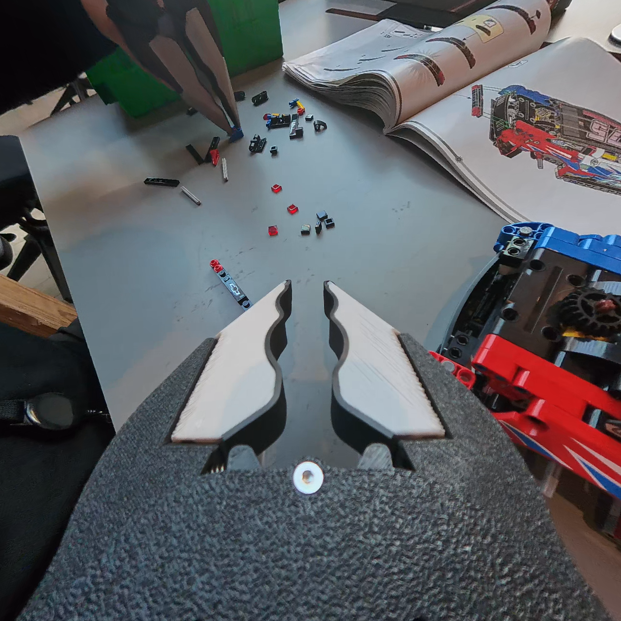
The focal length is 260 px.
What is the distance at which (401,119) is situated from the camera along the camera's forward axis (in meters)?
0.261

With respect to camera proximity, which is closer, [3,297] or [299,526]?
[299,526]

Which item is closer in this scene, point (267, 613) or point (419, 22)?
point (267, 613)

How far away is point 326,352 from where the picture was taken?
0.177 metres

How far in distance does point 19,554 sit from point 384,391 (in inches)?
8.13

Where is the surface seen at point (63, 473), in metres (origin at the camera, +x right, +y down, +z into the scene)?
(-0.154, 0.101, 0.163)

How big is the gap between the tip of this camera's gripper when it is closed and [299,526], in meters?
0.119

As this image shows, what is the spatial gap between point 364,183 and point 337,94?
0.491 ft

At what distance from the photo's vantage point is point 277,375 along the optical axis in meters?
0.079

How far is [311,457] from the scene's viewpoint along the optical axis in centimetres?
14.8

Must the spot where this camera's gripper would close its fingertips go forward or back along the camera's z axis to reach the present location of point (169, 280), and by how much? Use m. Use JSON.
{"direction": "forward", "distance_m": 0.079}

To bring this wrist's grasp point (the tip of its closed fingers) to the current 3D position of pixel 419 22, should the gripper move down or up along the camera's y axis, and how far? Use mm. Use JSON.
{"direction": "up", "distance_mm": 434}

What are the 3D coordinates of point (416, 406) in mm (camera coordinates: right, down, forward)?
(29, 26, 71)

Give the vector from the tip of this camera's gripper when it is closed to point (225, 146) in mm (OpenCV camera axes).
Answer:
(-105, -190, 171)

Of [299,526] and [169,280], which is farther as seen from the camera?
[169,280]

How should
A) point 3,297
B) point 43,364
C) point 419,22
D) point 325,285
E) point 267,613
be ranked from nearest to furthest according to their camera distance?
point 267,613 < point 325,285 < point 43,364 < point 419,22 < point 3,297

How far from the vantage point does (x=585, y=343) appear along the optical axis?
104 millimetres

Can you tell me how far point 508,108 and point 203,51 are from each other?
307 millimetres

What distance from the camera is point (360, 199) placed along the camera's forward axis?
0.242 meters

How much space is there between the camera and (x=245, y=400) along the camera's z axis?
2.81 inches

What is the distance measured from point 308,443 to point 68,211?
38.3 cm

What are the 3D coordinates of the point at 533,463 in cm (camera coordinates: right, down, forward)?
(10.7, 7.3, 12.5)

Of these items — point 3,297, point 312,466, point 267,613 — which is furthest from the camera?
point 3,297

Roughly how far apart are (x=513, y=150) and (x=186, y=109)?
1.368 feet

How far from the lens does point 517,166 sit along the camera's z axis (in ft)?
0.716

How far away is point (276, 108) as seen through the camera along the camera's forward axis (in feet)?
1.148

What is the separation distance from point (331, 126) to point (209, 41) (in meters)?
0.151
